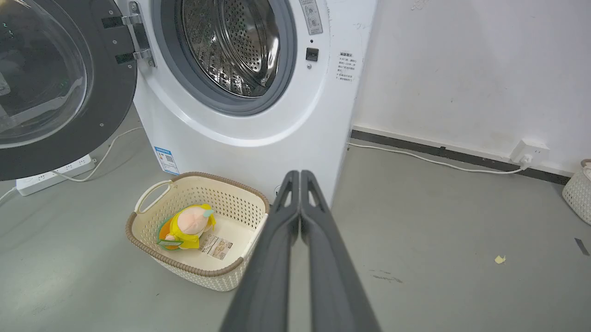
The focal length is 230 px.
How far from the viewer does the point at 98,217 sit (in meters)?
0.688

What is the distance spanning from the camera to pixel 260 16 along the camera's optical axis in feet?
2.436

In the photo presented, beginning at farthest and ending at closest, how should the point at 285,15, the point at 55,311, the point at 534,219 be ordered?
the point at 534,219 > the point at 55,311 > the point at 285,15

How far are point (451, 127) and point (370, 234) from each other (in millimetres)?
583

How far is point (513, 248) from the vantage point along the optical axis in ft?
2.141

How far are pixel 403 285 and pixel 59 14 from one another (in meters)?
0.932

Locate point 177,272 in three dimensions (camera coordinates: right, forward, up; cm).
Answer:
(-26.7, 50.9, -25.0)

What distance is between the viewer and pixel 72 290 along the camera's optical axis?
522 millimetres

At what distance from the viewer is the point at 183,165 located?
742 mm

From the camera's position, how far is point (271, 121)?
0.540 m

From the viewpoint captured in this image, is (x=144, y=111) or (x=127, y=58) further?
(x=144, y=111)

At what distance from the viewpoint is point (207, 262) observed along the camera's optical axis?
0.585 metres

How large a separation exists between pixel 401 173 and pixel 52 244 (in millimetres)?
1176

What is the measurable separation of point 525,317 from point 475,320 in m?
0.132

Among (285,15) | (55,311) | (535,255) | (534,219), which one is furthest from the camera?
(534,219)

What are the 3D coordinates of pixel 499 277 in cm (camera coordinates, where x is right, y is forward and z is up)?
(55.5, 58.5, -31.0)

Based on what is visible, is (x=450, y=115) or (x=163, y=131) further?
(x=450, y=115)

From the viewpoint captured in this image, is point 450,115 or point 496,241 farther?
point 450,115

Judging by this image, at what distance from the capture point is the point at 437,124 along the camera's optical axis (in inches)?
36.03

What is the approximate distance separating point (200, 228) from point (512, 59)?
1075 millimetres

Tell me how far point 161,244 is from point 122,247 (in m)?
0.211

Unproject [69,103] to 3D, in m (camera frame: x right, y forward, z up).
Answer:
(-0.479, 0.464, 0.127)

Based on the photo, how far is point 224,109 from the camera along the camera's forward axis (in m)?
0.569
